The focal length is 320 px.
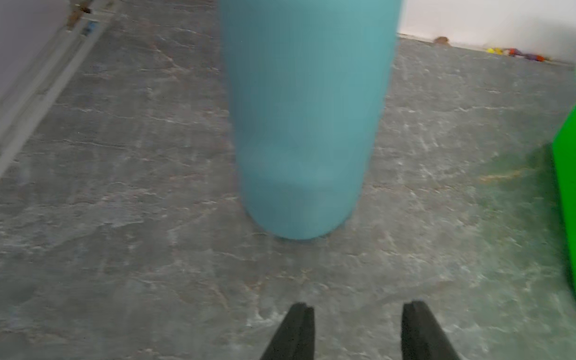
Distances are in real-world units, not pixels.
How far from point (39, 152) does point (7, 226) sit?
0.189ft

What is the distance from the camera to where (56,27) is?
0.383 metres

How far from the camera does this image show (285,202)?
209 mm

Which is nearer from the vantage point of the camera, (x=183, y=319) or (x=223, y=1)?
(x=223, y=1)

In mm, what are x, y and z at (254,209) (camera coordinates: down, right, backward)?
(18, -21, -239)

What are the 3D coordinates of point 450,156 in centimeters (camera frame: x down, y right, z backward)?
(-2.2, 16.7, -29.8)

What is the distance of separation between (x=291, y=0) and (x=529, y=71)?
0.421 m

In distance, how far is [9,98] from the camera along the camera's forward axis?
34.4 centimetres

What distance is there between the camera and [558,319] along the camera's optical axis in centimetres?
23.2

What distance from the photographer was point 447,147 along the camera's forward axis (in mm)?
303

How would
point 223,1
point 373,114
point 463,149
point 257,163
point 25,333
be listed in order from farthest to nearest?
point 463,149 → point 25,333 → point 257,163 → point 373,114 → point 223,1

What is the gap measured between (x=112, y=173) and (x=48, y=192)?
4.1 centimetres

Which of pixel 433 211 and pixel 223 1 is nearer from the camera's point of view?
pixel 223 1

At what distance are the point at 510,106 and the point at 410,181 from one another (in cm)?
17.7

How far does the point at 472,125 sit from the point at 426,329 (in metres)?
0.310

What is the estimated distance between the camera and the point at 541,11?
35.0 cm

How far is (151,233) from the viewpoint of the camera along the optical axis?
26.4 cm

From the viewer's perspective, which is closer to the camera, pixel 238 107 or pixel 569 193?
pixel 238 107

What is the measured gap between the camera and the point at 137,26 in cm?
36.5

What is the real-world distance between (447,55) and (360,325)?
320 millimetres

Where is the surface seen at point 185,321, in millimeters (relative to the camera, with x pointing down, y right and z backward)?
(86, -64, -239)

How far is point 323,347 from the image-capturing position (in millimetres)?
229

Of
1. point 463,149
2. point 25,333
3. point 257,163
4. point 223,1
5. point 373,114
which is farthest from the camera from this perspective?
point 463,149
